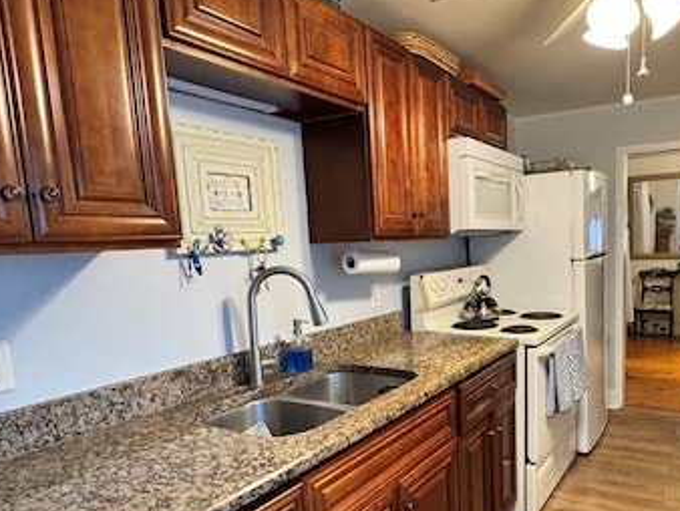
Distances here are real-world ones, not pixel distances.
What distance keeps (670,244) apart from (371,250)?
16.7ft

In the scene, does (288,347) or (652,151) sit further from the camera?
(652,151)

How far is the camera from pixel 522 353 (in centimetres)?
221

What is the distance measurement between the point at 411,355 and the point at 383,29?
1.48m

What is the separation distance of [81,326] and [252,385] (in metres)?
0.53

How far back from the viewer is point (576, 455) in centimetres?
280

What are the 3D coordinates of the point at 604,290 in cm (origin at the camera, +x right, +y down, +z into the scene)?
(184, 24, 322)

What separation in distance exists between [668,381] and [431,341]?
122 inches

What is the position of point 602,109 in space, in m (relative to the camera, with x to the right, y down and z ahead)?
(1.93, -1.06, 3.50)

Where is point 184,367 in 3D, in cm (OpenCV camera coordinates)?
(-46, 36, 171)

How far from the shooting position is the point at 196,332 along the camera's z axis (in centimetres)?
177

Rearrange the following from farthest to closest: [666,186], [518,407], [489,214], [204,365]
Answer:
[666,186] > [489,214] > [518,407] > [204,365]

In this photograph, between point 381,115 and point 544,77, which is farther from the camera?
point 544,77

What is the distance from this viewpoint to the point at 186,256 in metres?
1.77

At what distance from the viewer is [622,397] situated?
355 centimetres

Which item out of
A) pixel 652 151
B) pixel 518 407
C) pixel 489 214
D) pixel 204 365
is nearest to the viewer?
pixel 204 365

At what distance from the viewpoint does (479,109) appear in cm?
274

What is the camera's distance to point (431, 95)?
234cm

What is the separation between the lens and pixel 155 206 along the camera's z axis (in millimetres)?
1317

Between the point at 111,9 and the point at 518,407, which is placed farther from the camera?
the point at 518,407

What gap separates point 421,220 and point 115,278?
1.20m

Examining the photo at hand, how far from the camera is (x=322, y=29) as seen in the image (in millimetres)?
1774

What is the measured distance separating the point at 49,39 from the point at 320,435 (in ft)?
3.25
